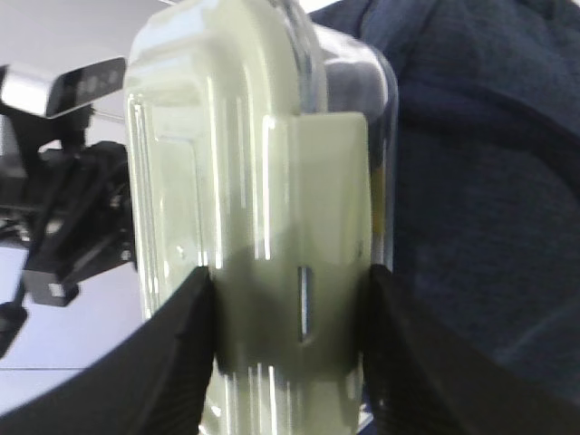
The range from the camera to the surface at [395, 306] is four inches.
The surface at [223, 264] sits four inches from the camera.
The photo places the surface at [265, 319] at a depth of four inches.
Out of the surface at [236, 333] and the surface at [526, 230], the one further from the camera is the surface at [526, 230].
Seen from the camera, the surface at [237, 381] lies at a depth of four inches.
The surface at [288, 299] lies at roughly four inches from the camera.
The surface at [265, 319] lies at a distance from the surface at [395, 306] of about one inch.
